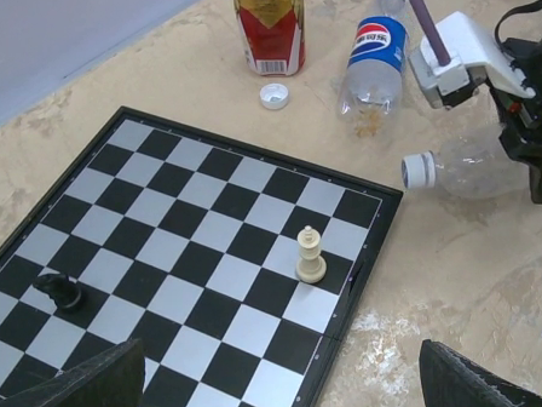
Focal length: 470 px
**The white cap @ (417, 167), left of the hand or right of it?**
right

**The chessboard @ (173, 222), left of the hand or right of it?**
left

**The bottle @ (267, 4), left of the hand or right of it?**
left

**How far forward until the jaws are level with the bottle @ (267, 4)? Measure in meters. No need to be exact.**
0.44 meters

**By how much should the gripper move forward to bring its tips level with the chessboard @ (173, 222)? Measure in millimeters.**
240 millimeters

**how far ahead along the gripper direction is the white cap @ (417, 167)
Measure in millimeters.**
256 millimeters

